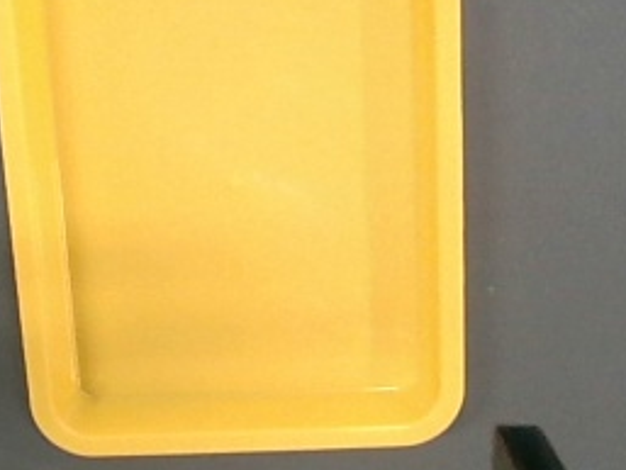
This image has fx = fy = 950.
Q: How far apart are the yellow tray at column 232, row 427 and the surface at column 400, row 376 in real space, point to point? Tell me briefly.
A: Around 11.1 cm, point to point.
Q: Find the depth of the surface at column 227, row 110. Tell me briefly.
A: Roughly 56.1 cm.
Q: Between the surface at column 20, row 227 and the surface at column 76, row 276, how far is it? Tell me briefly.
A: Estimated: 5.5 cm.
Q: How much is the distance from the surface at column 456, row 269 to the surface at column 366, row 28? Tell me briefly.
A: Around 15.2 cm, point to point.
Q: Depth estimate for the yellow tray at column 232, row 427, please. Tell me briefly.
A: 60.5 cm from the camera.
Q: What depth would a depth sensor at the camera report for the surface at column 18, row 15? Tell me briefly.
A: Somewhere near 51.8 cm.
Q: Estimate the true distance between the surface at column 18, row 15 and the surface at column 227, row 110. Tell me briefly.
A: Roughly 13.4 cm in a straight line.
Q: Find the distance between the surface at column 366, row 28 and the camera. Answer in a sentence.
A: It's about 54.9 cm away.
